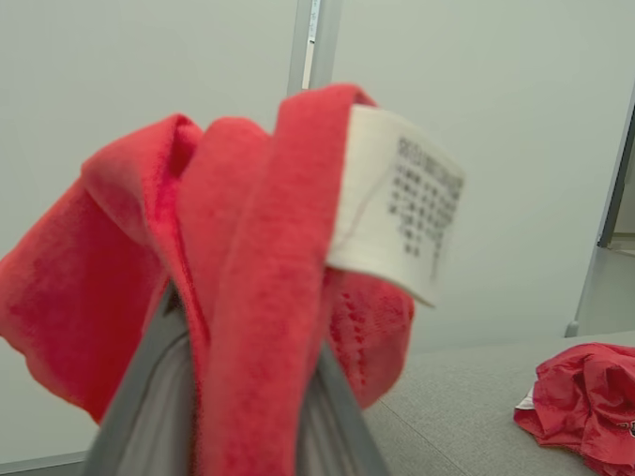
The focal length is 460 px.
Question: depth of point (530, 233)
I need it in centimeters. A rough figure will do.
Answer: 129 cm.

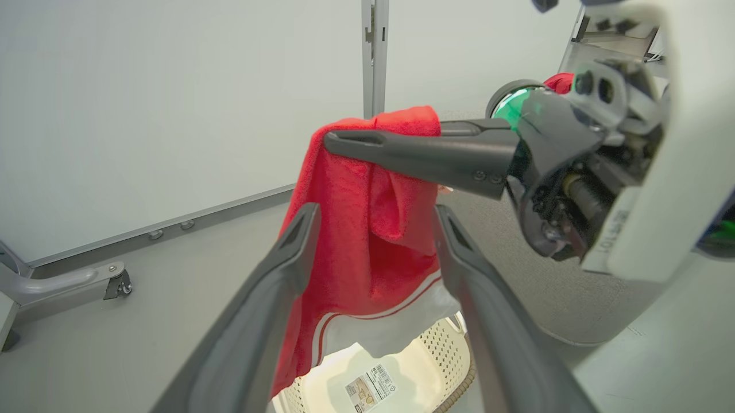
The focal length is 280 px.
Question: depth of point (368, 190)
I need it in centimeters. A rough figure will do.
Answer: 14 cm.

